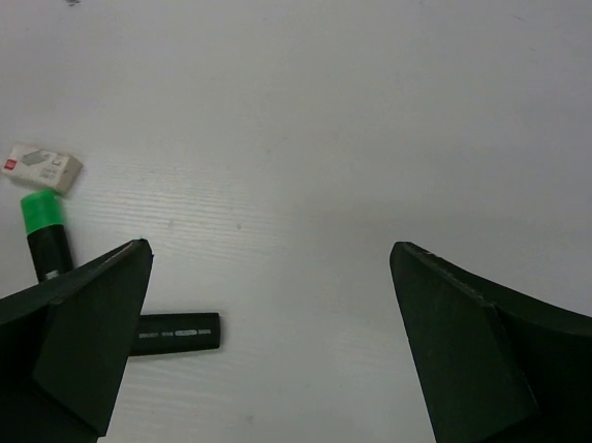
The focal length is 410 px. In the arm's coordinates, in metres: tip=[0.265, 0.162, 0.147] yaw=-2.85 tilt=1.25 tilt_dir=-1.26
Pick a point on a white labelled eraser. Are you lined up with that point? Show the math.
White labelled eraser: pixel (36, 166)
Spot straight below the gripper: (281, 303)
Error right in the picture ≈ -0.193 m
Error up in the picture ≈ 0.105 m
Picture right, in the arm's axes = (cos(yaw), sin(yaw)) = (cos(-2.85), sin(-2.85)) = (-0.958, -0.287)
Picture up, in the arm's axes = (-sin(yaw), cos(yaw)) = (0.287, -0.958)
Move = error right * picture right + error up * picture up = -0.193 * (-0.958, -0.287) + 0.105 * (0.287, -0.958) = (0.215, -0.045) m
Target = tip + move = (0.265, 0.162) + (0.215, -0.045) = (0.480, 0.117) m
Length of the move = sqrt(0.215^2 + (-0.045)^2) = 0.220 m
Lined up (within 0.02 m)? 0.220 >= 0.02, so no
